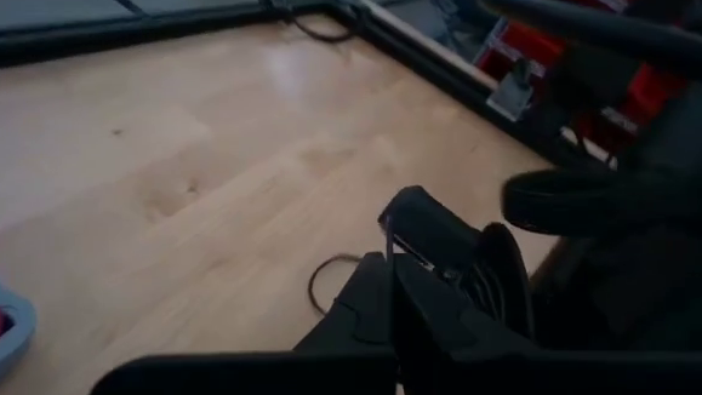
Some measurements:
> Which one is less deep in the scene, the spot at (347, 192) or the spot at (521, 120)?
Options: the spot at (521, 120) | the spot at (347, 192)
the spot at (347, 192)
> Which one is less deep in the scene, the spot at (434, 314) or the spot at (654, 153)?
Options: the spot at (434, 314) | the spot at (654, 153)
the spot at (434, 314)
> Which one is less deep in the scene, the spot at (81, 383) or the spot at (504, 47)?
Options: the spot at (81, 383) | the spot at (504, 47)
the spot at (81, 383)
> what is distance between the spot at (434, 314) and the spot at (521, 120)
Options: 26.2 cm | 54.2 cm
54.2 cm
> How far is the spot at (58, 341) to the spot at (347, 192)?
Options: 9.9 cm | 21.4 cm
21.4 cm
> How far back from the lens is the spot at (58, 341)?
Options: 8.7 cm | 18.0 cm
18.0 cm
